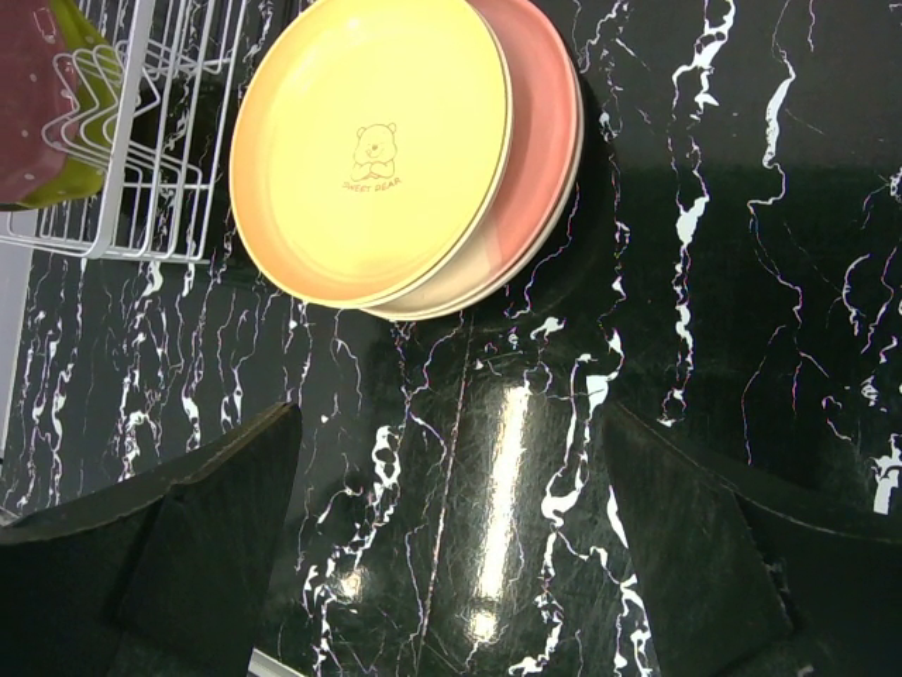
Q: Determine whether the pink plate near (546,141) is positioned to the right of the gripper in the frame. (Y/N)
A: Y
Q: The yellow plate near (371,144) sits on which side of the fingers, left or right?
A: Left
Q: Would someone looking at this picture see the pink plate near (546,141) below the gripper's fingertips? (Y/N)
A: N
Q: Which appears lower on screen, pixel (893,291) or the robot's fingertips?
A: The robot's fingertips
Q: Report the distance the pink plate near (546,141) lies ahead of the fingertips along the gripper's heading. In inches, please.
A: 7.7 in
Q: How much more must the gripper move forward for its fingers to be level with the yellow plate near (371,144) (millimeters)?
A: 242 mm
